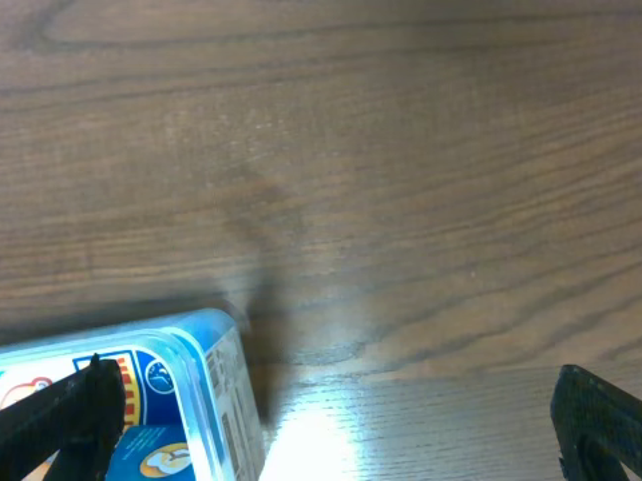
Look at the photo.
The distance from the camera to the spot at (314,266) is 27 cm.
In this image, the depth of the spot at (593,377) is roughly 8 cm.
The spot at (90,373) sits 9 cm from the camera.
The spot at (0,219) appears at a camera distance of 29 cm.
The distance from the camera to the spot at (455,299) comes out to 26 cm.
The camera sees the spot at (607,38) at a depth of 24 cm.
